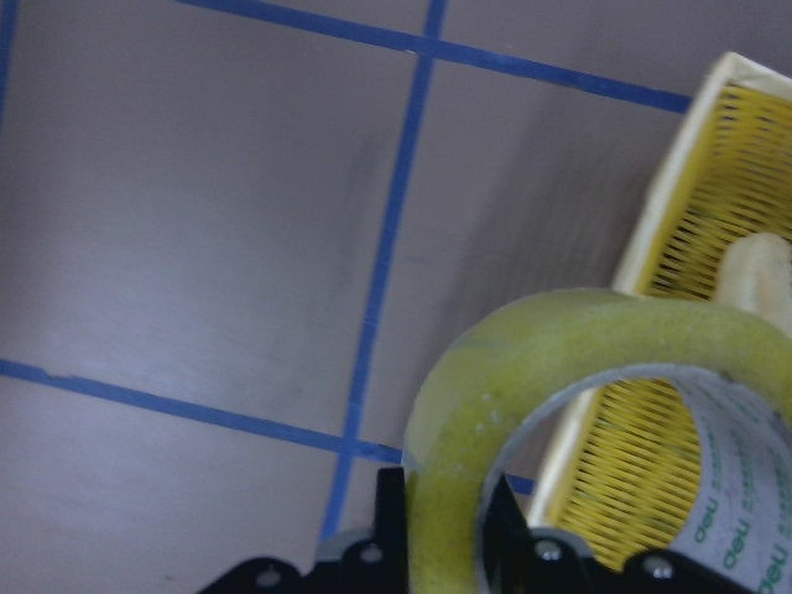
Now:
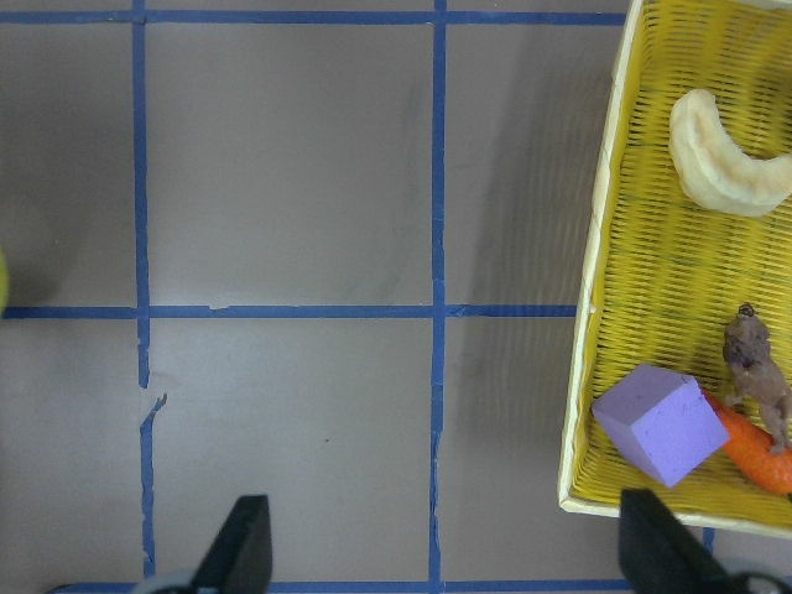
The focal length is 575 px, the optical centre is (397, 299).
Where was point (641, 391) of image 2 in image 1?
out of view
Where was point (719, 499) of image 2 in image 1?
out of view
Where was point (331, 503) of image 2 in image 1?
out of view
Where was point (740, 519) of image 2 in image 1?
out of view
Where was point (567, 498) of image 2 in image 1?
out of view
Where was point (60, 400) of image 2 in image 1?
out of view
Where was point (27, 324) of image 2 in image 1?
out of view
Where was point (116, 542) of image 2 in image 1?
out of view
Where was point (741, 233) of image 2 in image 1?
out of view
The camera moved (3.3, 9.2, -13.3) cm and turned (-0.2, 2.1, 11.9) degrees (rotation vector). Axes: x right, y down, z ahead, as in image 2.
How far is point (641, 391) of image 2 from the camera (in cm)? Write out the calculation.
Match in image 1: out of view, so can't triangulate
Depth by eye ≈ 43.3 cm
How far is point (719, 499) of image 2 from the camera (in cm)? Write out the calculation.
Match in image 1: out of view, so can't triangulate
Depth by eye ≈ 43.3 cm
